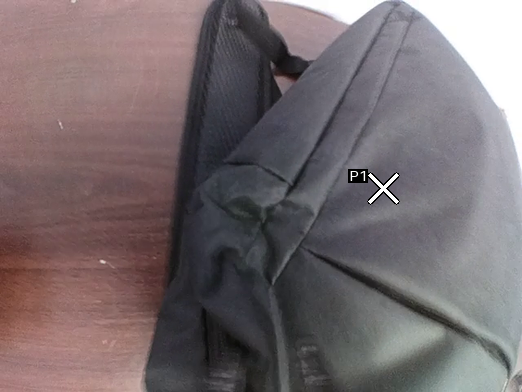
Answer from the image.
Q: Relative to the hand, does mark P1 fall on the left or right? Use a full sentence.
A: Horizontally, mark P1 is offset from the gripper to the right.
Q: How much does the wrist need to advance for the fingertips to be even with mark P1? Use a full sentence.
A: The forward offset of mark P1 from the gripper's fingertips along the gripper's pointing direction is 0.067 metres.
